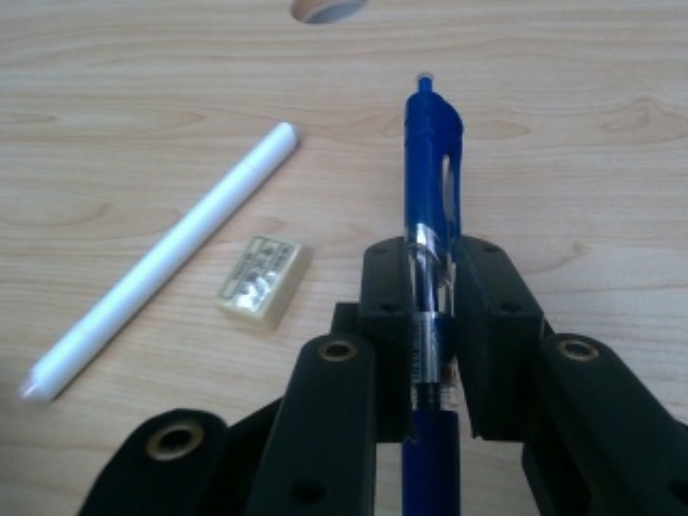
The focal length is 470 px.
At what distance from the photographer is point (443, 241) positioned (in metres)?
0.110

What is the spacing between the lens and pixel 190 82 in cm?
27.1

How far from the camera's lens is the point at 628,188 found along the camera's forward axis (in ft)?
0.548

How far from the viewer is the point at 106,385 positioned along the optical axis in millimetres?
178

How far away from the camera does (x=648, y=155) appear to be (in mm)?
172

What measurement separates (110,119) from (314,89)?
11.8 centimetres

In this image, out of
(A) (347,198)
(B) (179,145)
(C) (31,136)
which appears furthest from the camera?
(C) (31,136)

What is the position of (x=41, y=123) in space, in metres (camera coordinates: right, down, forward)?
(-0.173, -0.077, 0.283)

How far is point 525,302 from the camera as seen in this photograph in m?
0.077

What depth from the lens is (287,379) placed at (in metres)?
0.162

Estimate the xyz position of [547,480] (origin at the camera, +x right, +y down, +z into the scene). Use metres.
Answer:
(0.030, 0.033, 0.066)

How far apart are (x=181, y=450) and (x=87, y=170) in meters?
0.230

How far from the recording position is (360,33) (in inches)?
10.17

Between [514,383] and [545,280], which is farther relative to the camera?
[545,280]

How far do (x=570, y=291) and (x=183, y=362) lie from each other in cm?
13.9

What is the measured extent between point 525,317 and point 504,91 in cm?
16.6

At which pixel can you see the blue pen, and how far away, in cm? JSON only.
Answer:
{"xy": [431, 194], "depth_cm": 11.6}

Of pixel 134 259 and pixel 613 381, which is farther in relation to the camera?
pixel 134 259
